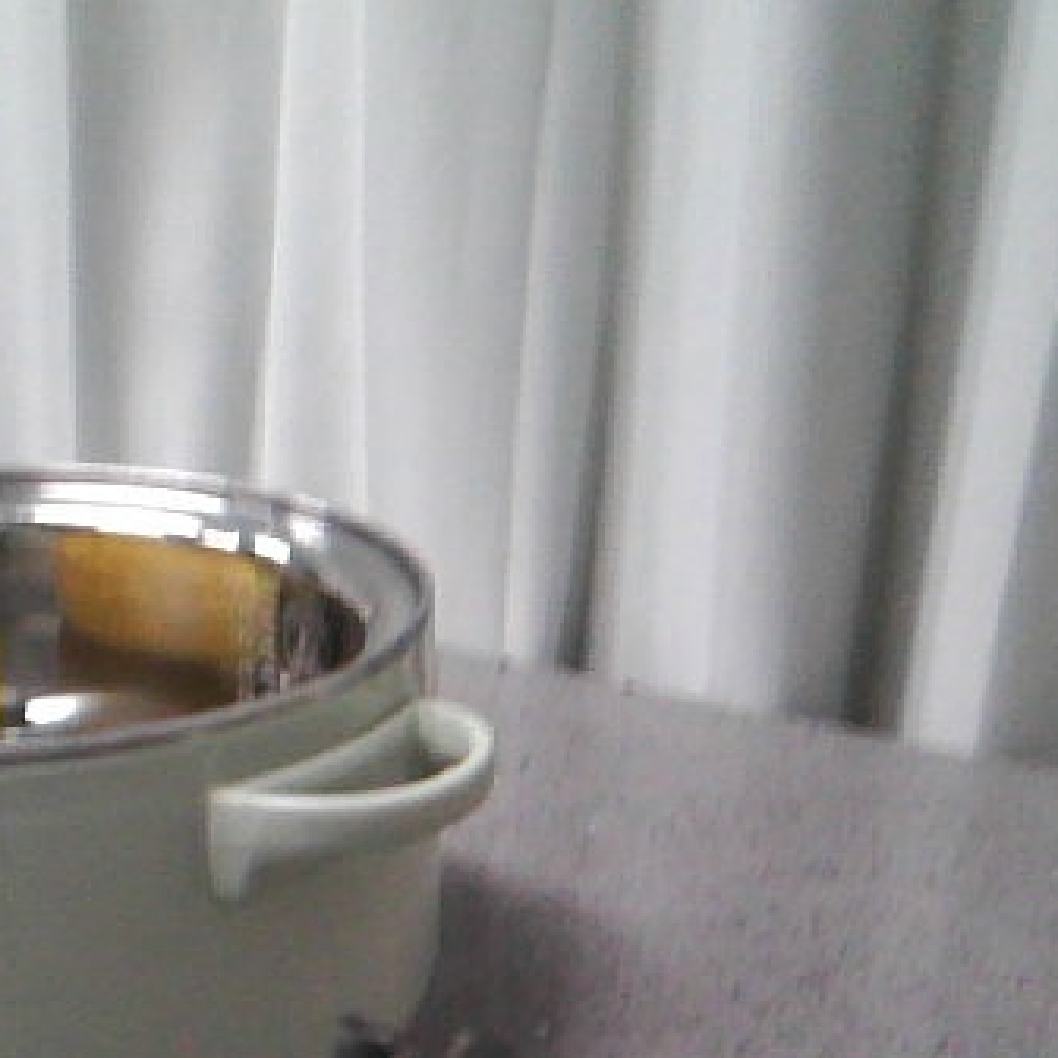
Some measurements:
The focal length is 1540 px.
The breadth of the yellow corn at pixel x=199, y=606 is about 1.5 inches.
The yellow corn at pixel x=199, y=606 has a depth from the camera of 19.5 inches.
